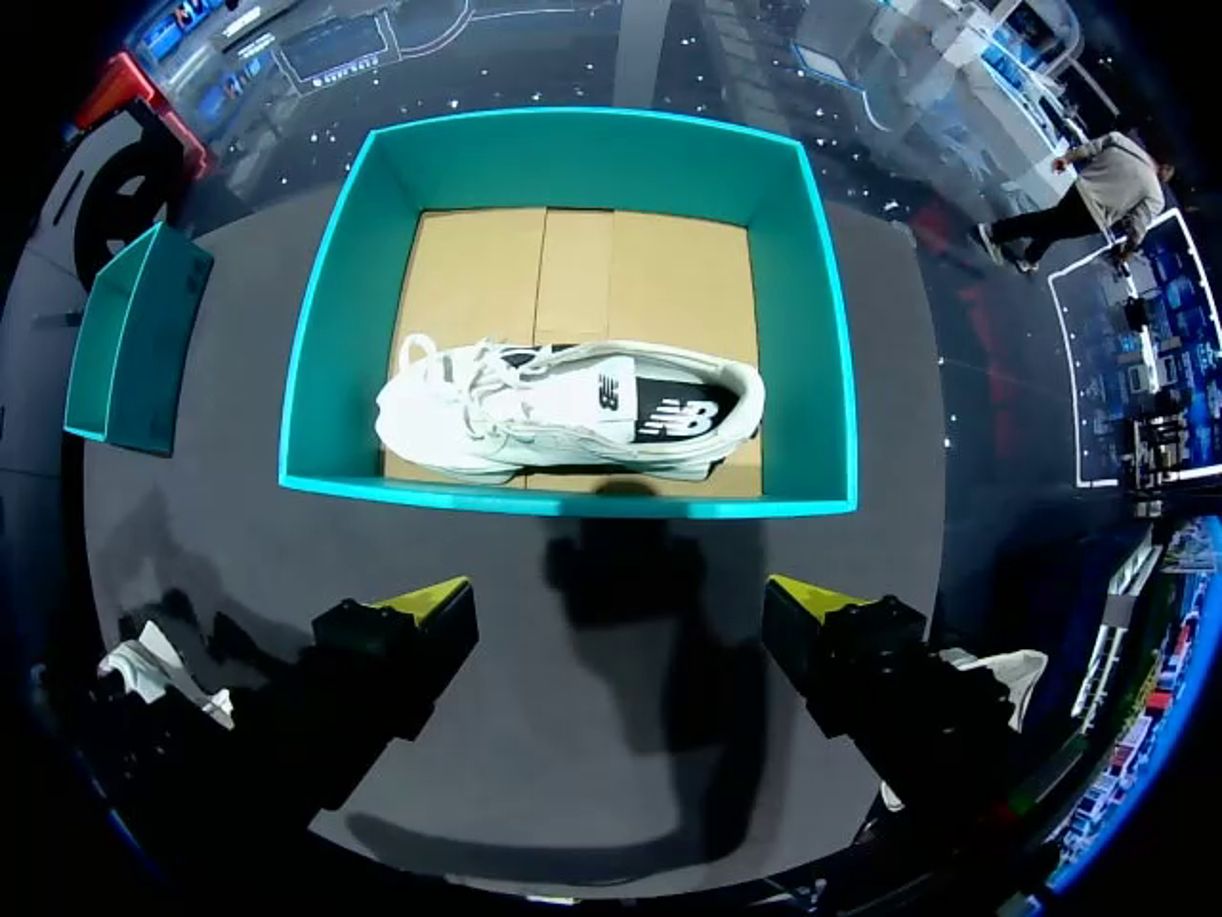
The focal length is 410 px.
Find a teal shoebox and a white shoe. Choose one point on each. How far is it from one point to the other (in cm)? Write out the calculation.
Teal shoebox: at (527, 157), depth ≈ 28.7 cm
White shoe: at (485, 411), depth ≈ 25.6 cm
Gap in the image plane ≈ 23.0 cm
Depth gap = 28.7 − 25.6 = 3.1 cm
Straight-line distance = √(gap in the image plane² + depth gap²) = √(23.0² + 3.1²) = 23.2 cm
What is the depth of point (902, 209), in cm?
42.9
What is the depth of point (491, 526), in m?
0.337
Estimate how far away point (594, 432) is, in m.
0.239
